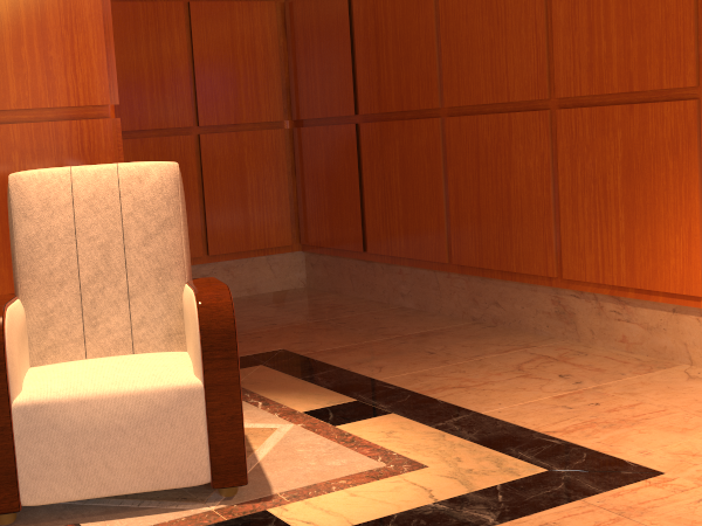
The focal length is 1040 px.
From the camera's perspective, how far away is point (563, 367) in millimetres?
4281

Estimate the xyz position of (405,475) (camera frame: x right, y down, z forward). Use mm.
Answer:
(159, 626, 3087)

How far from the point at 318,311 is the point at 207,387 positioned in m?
3.00

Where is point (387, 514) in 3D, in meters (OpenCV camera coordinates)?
(0.10, 0.67, 2.78)

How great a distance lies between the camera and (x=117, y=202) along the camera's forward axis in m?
3.21

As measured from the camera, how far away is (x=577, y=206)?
4.55 metres

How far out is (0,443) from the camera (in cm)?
277

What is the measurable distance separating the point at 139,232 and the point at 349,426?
3.32ft

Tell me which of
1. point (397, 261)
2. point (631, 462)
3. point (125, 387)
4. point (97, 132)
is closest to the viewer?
point (125, 387)

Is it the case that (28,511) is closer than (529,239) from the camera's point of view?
Yes

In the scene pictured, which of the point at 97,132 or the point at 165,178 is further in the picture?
the point at 97,132

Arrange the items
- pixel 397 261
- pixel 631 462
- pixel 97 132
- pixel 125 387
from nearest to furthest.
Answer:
pixel 125 387
pixel 631 462
pixel 97 132
pixel 397 261

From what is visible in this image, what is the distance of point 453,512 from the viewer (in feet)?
9.12

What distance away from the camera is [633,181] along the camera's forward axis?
168 inches

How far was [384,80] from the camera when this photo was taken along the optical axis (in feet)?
18.6

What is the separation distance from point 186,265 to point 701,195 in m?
2.00

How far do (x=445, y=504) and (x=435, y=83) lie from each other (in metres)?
2.92

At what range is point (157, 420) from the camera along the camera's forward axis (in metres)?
2.86

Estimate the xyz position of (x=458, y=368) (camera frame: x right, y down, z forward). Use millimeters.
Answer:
(443, 440, 4358)

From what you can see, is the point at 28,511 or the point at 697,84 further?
the point at 697,84

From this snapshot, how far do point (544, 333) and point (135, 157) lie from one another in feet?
8.71

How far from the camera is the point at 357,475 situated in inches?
122

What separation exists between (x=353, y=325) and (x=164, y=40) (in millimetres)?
2125
